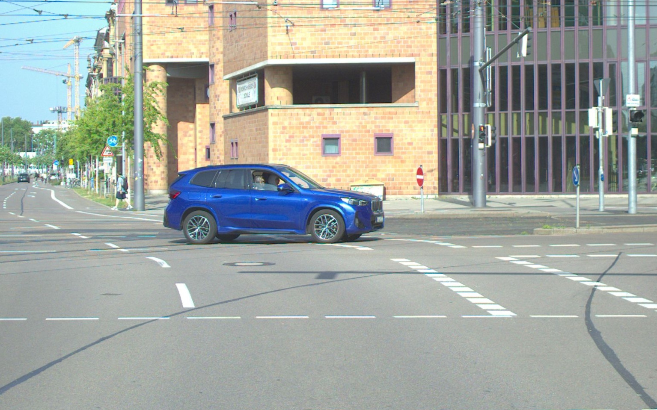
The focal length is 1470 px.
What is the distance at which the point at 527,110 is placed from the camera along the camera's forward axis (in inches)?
2574

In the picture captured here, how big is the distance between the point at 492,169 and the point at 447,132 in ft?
27.2

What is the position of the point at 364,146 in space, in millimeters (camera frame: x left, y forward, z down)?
(-1625, 67035, -2682)

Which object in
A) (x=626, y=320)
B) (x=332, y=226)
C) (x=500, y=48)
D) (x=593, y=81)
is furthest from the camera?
(x=593, y=81)

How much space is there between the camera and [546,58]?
213ft

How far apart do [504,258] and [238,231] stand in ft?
23.8

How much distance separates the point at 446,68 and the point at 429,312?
51726 mm

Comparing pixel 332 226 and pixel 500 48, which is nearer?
pixel 332 226

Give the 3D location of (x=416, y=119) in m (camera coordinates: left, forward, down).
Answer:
(-4.02, 66.81, -3.87)

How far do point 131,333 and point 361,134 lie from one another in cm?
5370

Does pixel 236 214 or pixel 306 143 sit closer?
pixel 236 214

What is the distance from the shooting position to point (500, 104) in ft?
193

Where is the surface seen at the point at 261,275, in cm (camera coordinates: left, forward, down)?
(93, 2035, 97)

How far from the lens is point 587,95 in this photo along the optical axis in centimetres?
6423

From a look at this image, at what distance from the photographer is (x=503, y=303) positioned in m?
16.7

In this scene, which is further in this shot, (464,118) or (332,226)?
(464,118)

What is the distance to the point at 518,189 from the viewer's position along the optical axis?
66.0m

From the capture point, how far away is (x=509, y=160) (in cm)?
6574

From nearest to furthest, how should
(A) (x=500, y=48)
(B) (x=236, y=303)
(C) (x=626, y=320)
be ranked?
(C) (x=626, y=320)
(B) (x=236, y=303)
(A) (x=500, y=48)

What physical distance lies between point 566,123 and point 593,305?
48896 millimetres

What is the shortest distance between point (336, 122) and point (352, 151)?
1.53 metres

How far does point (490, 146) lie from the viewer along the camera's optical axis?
193ft

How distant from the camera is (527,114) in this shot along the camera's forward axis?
65569 mm
